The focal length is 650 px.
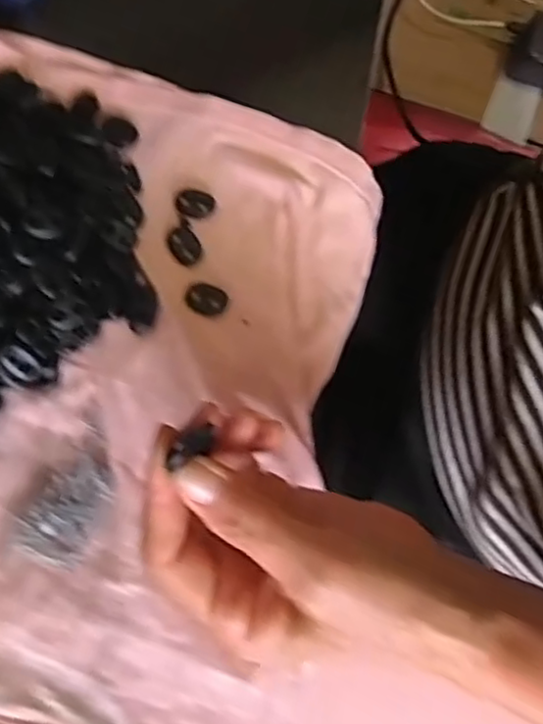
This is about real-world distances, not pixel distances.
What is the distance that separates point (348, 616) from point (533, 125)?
1.925 feet

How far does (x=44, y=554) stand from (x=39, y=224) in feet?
0.496

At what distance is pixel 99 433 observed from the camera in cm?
32.2

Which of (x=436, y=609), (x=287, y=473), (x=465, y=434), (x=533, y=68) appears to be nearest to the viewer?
(x=436, y=609)

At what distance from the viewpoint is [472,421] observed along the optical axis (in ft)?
1.369

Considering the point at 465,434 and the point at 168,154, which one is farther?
the point at 465,434

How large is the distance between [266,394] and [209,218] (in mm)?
92

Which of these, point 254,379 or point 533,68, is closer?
point 254,379

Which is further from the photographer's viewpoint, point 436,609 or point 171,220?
point 171,220

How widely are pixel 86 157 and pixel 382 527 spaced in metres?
0.215

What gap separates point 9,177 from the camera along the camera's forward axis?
0.940 feet

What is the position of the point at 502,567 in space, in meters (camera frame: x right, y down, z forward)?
(0.128, 0.108, 0.435)

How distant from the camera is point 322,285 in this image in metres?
0.335

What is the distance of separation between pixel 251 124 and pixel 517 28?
1.355 feet

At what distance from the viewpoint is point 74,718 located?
0.325 m

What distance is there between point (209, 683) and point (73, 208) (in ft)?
0.730

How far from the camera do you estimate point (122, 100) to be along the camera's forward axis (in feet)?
1.058

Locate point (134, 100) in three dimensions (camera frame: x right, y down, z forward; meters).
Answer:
(-0.075, -0.144, 0.324)

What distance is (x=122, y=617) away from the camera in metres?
0.320

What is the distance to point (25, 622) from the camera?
12.57 inches

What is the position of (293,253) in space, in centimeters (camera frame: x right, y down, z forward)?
(1.0, -6.0, 33.2)

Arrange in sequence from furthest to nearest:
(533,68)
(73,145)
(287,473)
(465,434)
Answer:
(533,68)
(465,434)
(287,473)
(73,145)

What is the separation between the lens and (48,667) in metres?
0.323
